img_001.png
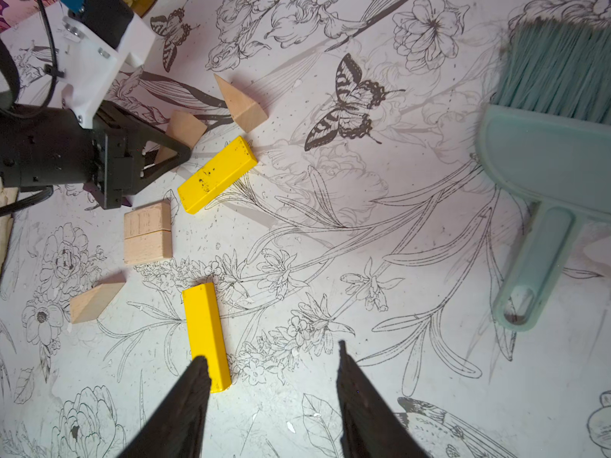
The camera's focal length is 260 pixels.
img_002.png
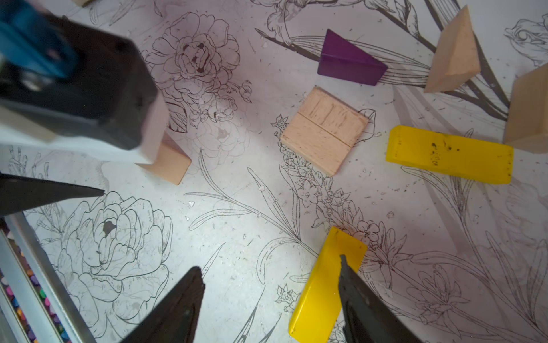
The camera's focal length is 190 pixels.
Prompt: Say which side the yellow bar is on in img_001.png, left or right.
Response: left

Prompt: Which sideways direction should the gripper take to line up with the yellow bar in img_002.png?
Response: right

